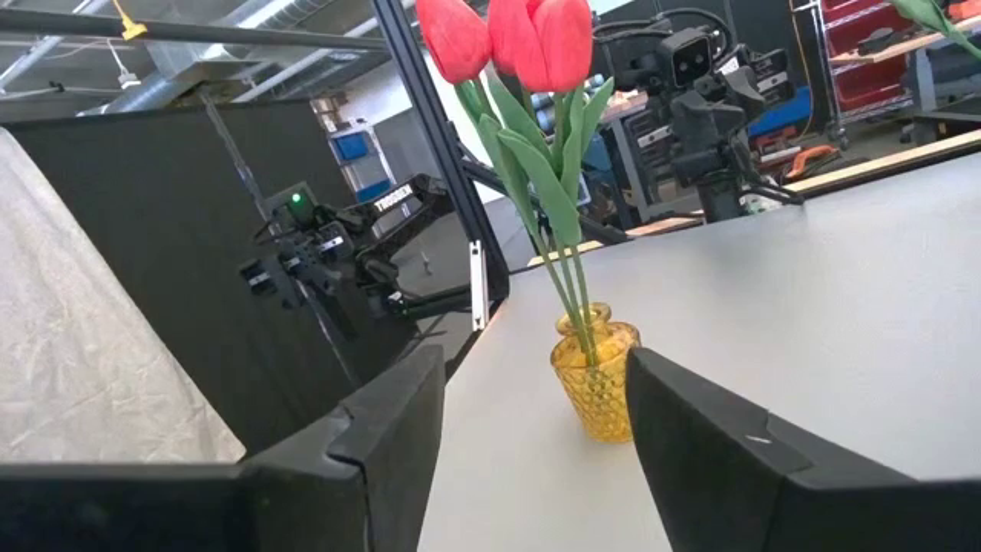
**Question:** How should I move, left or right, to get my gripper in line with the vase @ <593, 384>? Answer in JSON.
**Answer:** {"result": "right"}

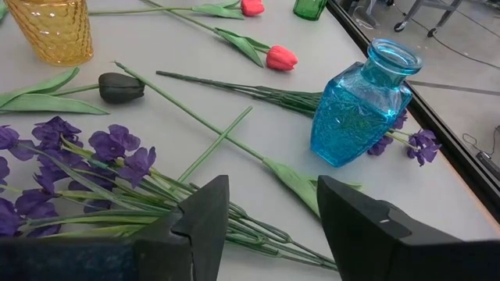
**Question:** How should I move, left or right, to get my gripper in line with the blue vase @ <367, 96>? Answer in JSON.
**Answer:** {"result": "right"}

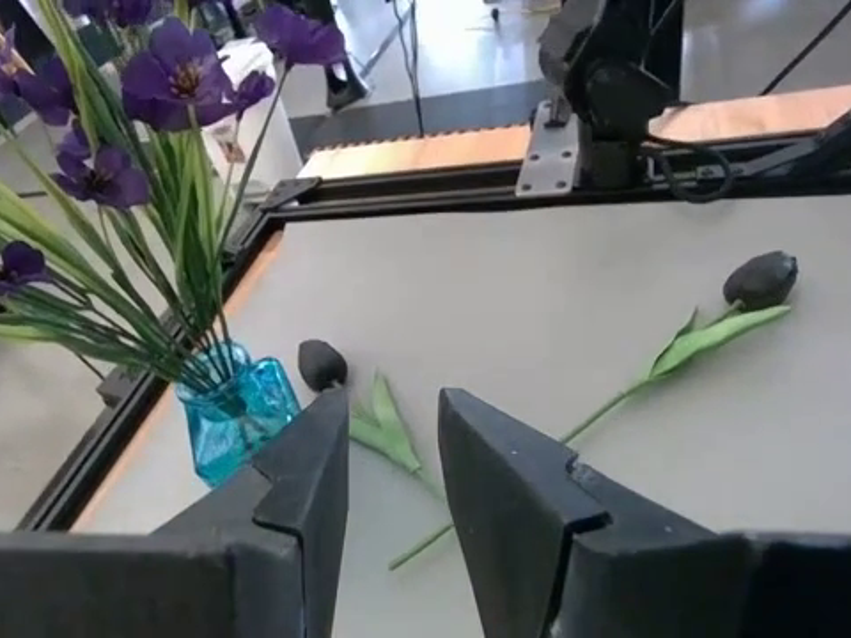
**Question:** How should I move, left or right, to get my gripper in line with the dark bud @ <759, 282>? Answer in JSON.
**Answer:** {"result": "right"}

